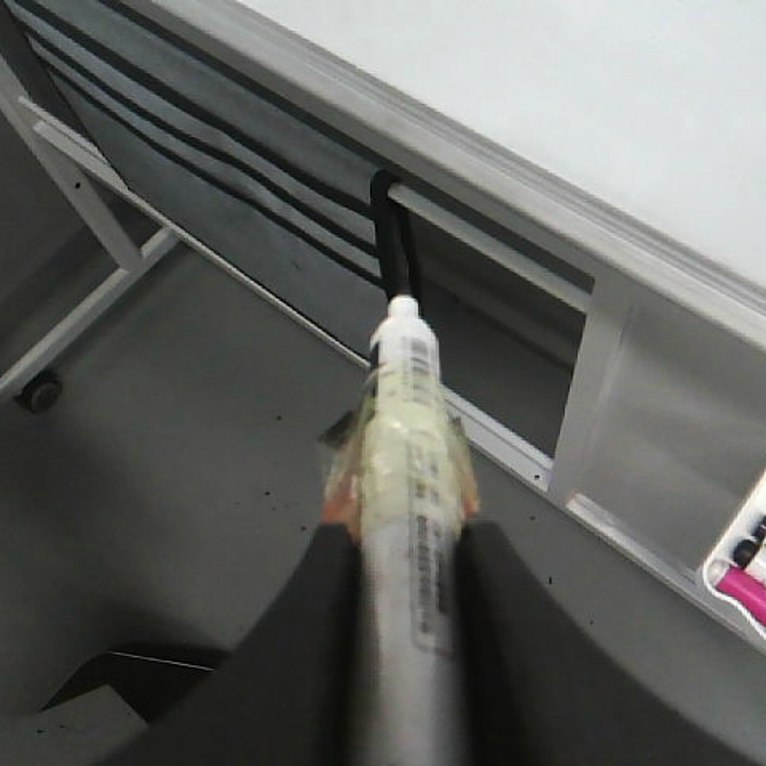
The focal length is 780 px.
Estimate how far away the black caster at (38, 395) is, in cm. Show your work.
Actual span: about 6.2 cm
Opposite edges: (26, 408), (56, 378)
Span in the image = sqrt((56 - 26)^2 + (408 - 378)^2) = 42 px
Depth = focal length * actual span / span in the image = 780 * 6.2 / 42 = 115.1 cm
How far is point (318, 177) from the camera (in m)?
0.482
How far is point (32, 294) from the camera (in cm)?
118.6
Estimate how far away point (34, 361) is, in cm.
116.4
